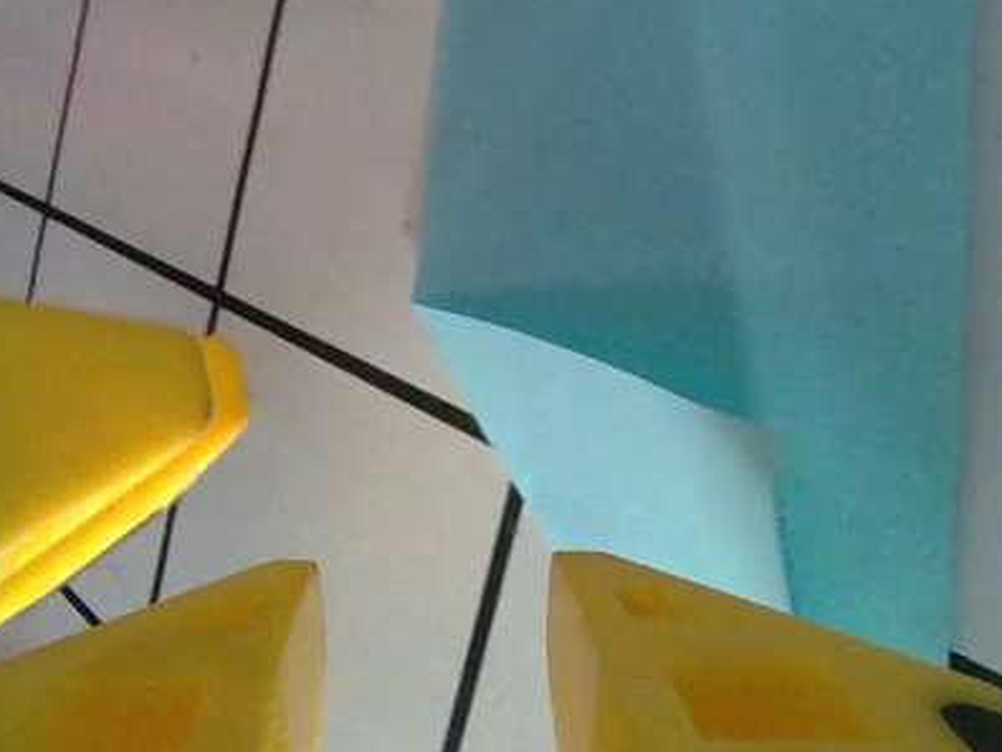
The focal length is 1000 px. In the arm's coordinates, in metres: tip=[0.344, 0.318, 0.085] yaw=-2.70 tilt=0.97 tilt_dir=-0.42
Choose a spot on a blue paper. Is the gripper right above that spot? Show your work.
Blue paper: pixel (699, 165)
Spot straight below the gripper: (777, 549)
Error right in the image ≈ -0.006 m
Error up in the image ≈ 0.058 m
Image right, in the arm's axes = (cos(yaw), sin(yaw)) = (cos(-2.70), sin(-2.70)) = (-0.904, -0.427)
Image up, in the arm's axes = (-sin(yaw), cos(yaw)) = (0.427, -0.904)
Move = error right · image right + error up · image up = -0.006 · (-0.904, -0.427) + 0.058 · (0.427, -0.904) = (0.030, -0.050) m
New position = tip + move = (0.344, 0.318) + (0.030, -0.050) = (0.374, 0.268) m
Distance to move = √(0.030² + (-0.050)²) = 0.058 m
Lined up (within 0.02 m)? 0.058 ≥ 0.02, so no
